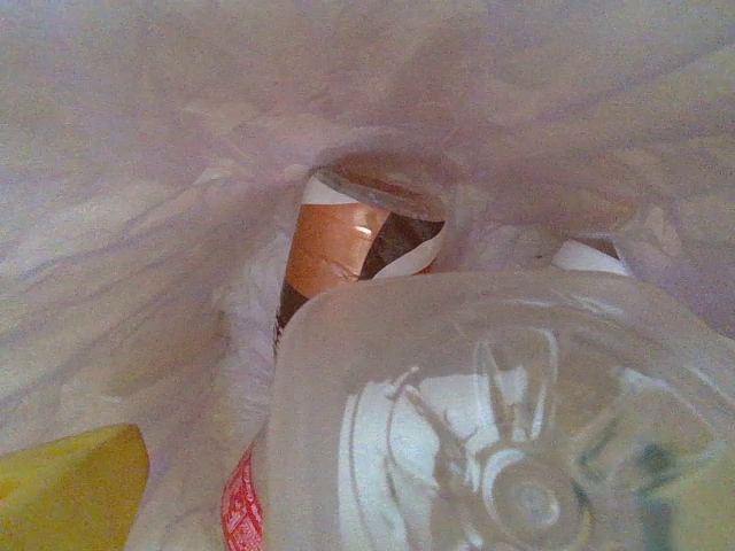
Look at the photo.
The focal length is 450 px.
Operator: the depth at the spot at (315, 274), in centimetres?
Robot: I'd say 17.5 centimetres.
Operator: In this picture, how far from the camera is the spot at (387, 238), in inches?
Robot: Close to 6.4 inches.
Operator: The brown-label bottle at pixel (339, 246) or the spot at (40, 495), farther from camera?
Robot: I think the brown-label bottle at pixel (339, 246).
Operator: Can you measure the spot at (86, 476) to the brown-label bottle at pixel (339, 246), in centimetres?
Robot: Somewhere around 10.9 centimetres.
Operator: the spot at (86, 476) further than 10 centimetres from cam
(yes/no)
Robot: no
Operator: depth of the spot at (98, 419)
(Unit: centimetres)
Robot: Estimated at 15.7 centimetres.
